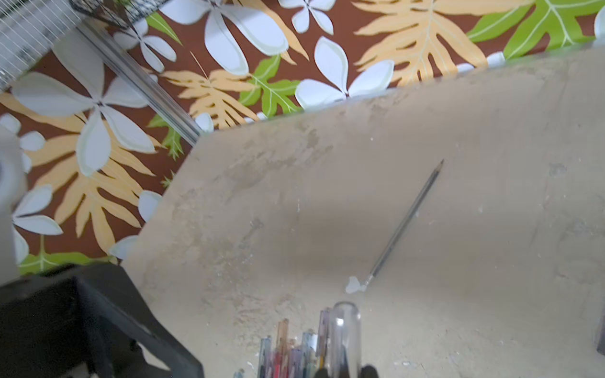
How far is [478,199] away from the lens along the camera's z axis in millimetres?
344

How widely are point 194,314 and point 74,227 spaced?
0.390 meters

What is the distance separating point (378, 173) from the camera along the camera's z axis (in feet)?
1.488

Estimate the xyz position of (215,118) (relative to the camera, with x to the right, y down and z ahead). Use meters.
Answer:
(-0.215, -0.166, 0.864)

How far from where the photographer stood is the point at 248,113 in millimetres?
801

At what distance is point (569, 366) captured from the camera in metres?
0.223

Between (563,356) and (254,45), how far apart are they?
630mm

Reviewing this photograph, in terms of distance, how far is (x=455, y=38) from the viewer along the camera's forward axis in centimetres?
47.6

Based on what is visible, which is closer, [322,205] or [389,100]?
[322,205]

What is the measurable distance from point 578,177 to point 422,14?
0.306m

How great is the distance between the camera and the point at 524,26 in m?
0.426

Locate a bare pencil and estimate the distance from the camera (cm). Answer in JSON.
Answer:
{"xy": [404, 222], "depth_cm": 38.0}

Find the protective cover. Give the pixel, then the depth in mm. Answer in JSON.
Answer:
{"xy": [345, 332], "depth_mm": 87}

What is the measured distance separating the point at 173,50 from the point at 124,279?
2.174ft

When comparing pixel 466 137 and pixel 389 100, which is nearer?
pixel 466 137

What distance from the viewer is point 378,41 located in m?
0.530

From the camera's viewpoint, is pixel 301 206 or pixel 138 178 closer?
pixel 301 206

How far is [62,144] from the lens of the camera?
2.357 ft

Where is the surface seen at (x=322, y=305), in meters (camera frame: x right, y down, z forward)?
(0.026, 0.131, 0.382)
